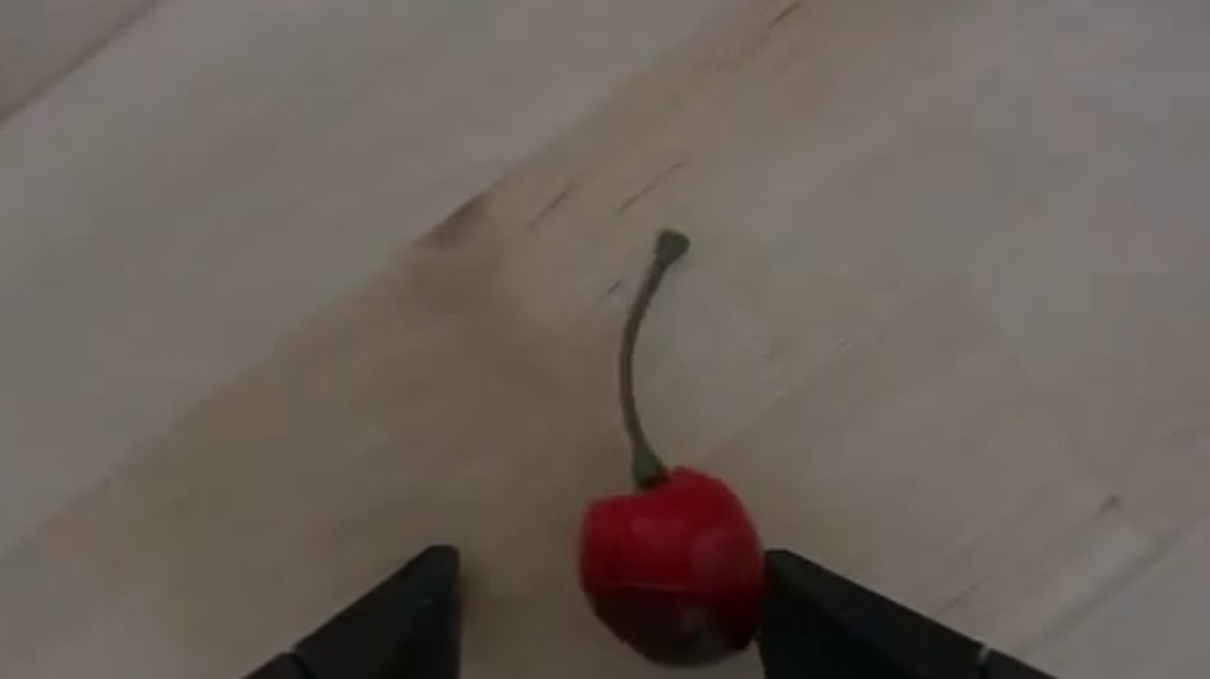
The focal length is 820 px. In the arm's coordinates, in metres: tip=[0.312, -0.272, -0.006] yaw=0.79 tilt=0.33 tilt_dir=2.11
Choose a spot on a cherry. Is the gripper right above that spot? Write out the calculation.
Cherry: at (672, 569)
Going straight down, the gripper lands at: (609, 594)
Error right in the picture: about 0.006 m
Error up in the picture: about 0.005 m
Picture right, in the arm's axes = (cos(yaw), sin(yaw)) = (cos(0.79), sin(0.79)) = (0.704, 0.710)
Picture up, in the arm's axes = (-sin(yaw), cos(yaw)) = (-0.710, 0.704)
Move = error right * picture right + error up * picture up = 0.006 * (0.704, 0.710) + 0.005 * (-0.710, 0.704) = (0.001, 0.008) m
Goal = tip + move = (0.312, -0.272) + (0.001, 0.008) = (0.313, -0.264) m
Distance to move = sqrt(0.001^2 + 0.008^2) = 0.008 m
Lined up (within 0.02 m)? 0.008 < 0.02, so yes
